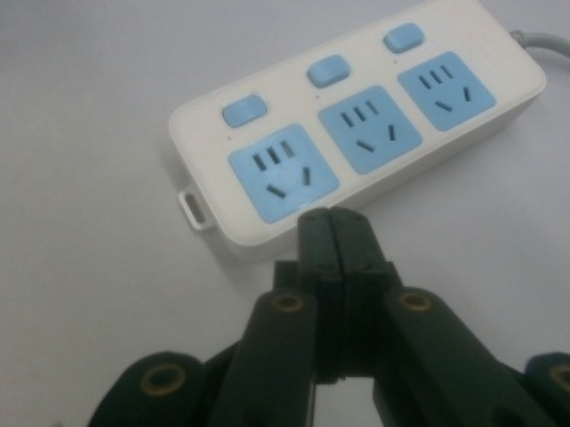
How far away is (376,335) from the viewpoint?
7.7 centimetres

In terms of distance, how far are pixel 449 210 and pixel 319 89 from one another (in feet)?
0.279

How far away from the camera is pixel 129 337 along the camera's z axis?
6.29 inches

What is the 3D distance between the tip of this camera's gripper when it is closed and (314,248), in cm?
2.2

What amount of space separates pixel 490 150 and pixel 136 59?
7.57 inches

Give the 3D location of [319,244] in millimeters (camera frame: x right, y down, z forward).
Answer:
(8, 7, 92)

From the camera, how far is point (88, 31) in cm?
21.1

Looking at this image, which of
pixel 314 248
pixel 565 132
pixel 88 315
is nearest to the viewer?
pixel 314 248

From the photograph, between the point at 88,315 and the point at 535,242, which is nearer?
the point at 88,315

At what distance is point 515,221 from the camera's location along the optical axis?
185 mm

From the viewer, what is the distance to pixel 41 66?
20.2 centimetres

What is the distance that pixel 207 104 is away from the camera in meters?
0.166

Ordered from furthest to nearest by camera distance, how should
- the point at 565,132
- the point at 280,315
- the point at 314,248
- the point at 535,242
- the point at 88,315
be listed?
1. the point at 565,132
2. the point at 535,242
3. the point at 88,315
4. the point at 314,248
5. the point at 280,315

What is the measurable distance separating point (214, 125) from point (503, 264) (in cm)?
14.5

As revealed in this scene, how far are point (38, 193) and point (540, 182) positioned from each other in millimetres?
244

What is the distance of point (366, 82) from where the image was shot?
0.173 metres

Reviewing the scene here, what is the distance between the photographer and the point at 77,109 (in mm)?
195

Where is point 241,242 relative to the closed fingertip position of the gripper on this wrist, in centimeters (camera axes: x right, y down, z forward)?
(-2.8, 0.5, 3.3)

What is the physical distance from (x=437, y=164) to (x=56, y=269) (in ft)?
0.602

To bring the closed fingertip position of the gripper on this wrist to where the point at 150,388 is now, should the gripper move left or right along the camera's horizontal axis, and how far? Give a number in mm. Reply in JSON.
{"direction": "left", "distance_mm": 31}

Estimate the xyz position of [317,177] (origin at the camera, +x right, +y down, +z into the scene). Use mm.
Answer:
(13, -15, 155)

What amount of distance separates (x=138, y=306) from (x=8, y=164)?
0.309ft

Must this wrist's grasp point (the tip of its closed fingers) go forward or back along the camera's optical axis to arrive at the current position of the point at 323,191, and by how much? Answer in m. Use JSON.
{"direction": "forward", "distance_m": 0.041}

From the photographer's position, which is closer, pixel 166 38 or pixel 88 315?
pixel 88 315

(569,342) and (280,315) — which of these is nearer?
(280,315)

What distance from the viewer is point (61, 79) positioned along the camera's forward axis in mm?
200

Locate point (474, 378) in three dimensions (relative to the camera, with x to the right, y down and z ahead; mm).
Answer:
(27, 23, 53)
